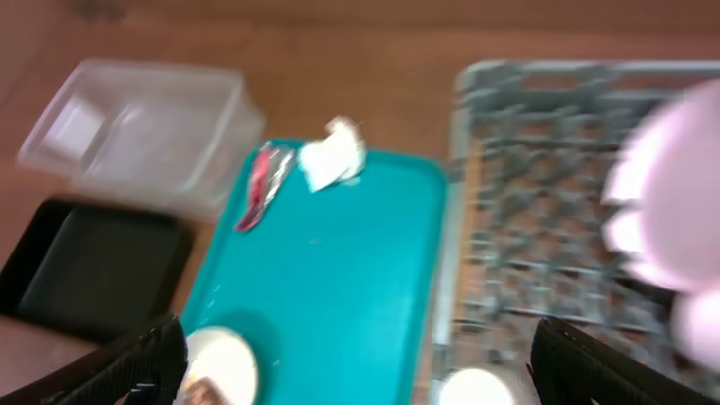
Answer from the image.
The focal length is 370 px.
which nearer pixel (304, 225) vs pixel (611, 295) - pixel (611, 295)
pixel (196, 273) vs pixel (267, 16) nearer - pixel (196, 273)
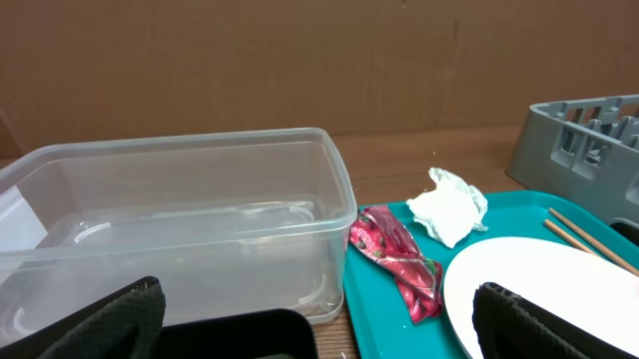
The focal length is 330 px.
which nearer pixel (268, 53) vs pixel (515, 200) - pixel (515, 200)
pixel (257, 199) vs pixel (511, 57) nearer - pixel (257, 199)
